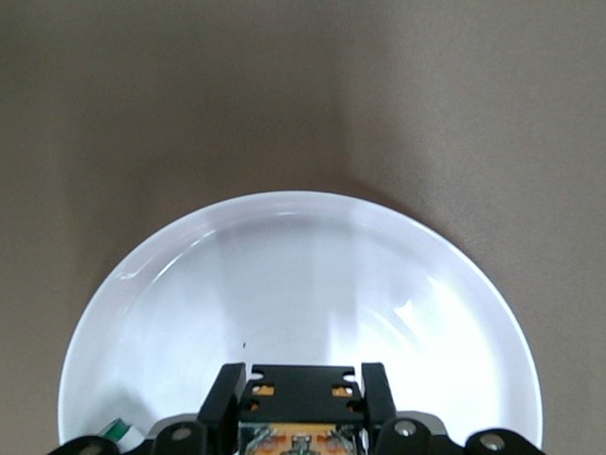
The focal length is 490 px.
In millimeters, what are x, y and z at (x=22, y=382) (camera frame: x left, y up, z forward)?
(118, -65, 217)

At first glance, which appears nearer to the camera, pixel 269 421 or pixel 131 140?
pixel 269 421

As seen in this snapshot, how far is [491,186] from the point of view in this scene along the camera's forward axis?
18.7cm

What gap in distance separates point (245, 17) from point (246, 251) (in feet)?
0.29

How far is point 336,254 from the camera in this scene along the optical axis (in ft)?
0.62

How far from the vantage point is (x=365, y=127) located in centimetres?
18.8

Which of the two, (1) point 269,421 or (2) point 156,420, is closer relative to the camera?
(1) point 269,421

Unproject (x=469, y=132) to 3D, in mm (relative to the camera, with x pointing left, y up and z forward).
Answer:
(-65, 37, 185)

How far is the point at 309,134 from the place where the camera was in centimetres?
19.0

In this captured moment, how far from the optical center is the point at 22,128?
0.655ft

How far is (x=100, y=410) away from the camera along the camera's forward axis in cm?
20.4

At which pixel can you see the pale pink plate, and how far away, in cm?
[306,271], 19.2 cm

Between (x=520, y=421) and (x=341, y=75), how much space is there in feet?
0.50

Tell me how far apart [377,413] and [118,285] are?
0.12 meters

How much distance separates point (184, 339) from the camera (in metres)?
0.20

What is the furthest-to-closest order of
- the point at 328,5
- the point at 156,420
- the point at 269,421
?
the point at 156,420
the point at 328,5
the point at 269,421

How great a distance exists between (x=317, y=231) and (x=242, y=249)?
3.0 centimetres

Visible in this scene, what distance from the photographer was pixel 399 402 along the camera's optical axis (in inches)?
7.79
